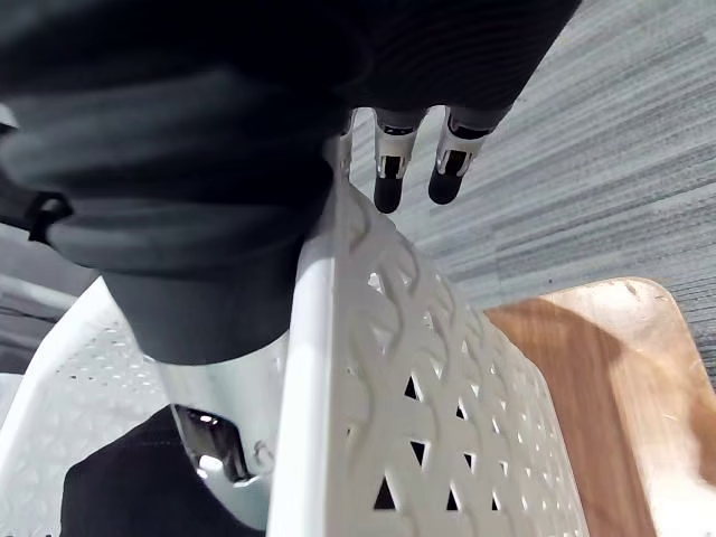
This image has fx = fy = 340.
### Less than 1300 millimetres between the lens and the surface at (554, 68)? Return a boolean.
true

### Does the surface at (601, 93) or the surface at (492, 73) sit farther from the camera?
surface at (601, 93)

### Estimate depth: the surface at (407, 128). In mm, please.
124

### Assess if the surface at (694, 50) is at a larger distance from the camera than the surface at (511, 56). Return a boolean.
true

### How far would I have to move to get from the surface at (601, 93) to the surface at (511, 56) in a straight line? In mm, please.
748

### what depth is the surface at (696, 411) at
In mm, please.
105

